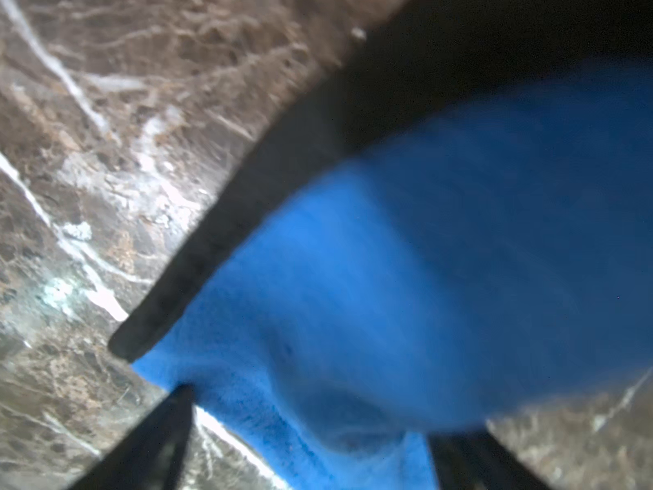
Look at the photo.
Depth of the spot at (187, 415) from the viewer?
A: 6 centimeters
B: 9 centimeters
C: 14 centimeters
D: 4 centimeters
B

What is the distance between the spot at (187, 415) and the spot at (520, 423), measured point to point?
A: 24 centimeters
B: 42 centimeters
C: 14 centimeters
C

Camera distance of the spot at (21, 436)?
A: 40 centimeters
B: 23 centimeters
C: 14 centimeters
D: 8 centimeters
C

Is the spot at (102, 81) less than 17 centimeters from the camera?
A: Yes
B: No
A

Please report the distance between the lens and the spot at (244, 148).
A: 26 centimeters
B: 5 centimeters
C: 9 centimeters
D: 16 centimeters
C

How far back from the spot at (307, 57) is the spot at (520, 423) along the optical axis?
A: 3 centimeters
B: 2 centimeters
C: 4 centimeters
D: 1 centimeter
C

